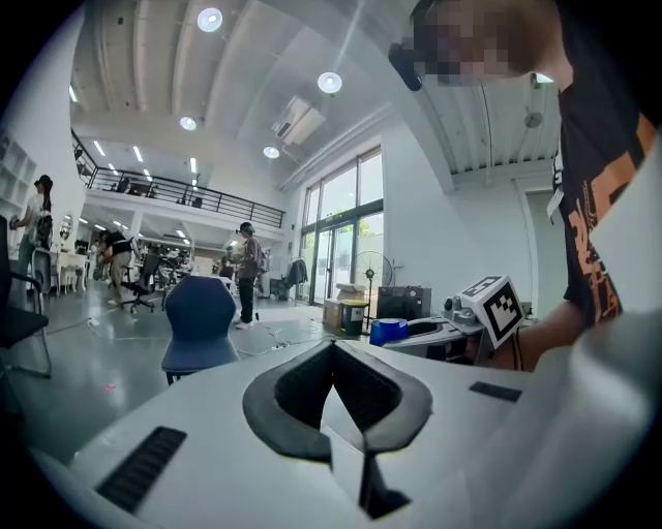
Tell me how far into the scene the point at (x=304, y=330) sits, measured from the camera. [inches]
97 inches
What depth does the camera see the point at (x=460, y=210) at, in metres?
2.04 metres
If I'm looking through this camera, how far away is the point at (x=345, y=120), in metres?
3.34 metres
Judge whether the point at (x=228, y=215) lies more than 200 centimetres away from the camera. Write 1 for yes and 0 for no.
1
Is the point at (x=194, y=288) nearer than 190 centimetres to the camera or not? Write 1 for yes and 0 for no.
1
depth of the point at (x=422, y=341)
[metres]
0.15 metres
